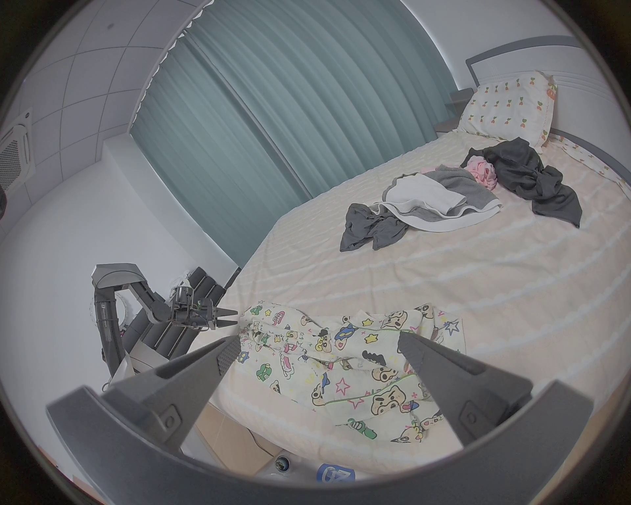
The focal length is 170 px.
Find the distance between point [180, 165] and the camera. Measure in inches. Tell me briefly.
Point [180, 165] appears at a camera distance of 63.6 in.
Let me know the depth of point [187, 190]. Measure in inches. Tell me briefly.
The distance from the camera to point [187, 190] is 71.7 in.
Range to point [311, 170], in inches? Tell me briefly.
The camera is separated from point [311, 170] by 59.3 in.
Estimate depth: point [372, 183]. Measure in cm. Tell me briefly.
The distance from the camera to point [372, 183] is 91.4 cm.
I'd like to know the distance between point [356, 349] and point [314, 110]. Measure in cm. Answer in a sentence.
The actual distance between point [356, 349] and point [314, 110] is close to 163.2 cm.
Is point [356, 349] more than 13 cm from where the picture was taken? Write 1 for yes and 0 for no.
1
